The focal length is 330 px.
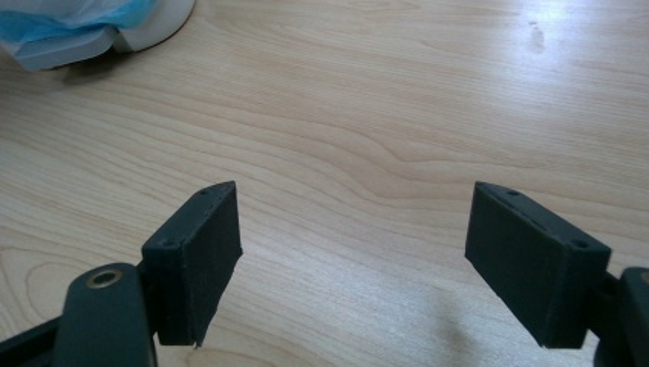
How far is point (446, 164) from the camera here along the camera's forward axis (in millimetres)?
166

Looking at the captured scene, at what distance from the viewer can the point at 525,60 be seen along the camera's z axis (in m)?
0.21

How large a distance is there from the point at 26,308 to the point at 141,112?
13.2cm

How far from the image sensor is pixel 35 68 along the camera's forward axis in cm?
24.6

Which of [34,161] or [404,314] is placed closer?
[404,314]

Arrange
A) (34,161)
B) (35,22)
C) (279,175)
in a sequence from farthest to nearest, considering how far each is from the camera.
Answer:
1. (35,22)
2. (34,161)
3. (279,175)

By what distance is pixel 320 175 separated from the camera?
0.566 feet

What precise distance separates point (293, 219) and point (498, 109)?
0.422 ft

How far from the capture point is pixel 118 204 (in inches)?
7.05

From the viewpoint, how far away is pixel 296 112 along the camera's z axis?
0.674 feet

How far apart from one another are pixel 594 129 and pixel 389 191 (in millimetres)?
110

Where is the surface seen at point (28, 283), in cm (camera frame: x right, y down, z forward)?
(-13.9, 4.8, 15.6)

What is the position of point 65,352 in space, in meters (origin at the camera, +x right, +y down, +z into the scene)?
(-0.036, 0.024, 0.047)

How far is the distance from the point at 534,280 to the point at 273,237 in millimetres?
107

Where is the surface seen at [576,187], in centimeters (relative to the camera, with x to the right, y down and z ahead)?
(11.4, 0.2, 14.9)

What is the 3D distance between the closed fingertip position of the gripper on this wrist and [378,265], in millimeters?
41

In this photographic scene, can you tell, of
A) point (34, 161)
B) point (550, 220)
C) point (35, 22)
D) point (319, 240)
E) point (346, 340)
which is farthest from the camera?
point (35, 22)

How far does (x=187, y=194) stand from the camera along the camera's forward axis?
176 mm

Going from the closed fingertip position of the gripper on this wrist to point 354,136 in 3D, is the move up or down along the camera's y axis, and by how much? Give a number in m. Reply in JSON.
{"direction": "up", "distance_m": 0.032}

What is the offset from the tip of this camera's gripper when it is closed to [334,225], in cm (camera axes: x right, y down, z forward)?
(-0.4, 1.3, 4.1)

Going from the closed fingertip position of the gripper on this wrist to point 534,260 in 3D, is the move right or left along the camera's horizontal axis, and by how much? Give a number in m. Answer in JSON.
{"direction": "right", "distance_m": 0.038}

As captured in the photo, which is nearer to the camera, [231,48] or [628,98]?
[628,98]

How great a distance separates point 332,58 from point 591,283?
0.679 ft

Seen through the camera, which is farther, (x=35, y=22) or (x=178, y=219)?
(x=35, y=22)

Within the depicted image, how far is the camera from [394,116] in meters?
0.19

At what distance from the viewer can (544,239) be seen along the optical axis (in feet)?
0.23

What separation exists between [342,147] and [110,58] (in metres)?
0.23
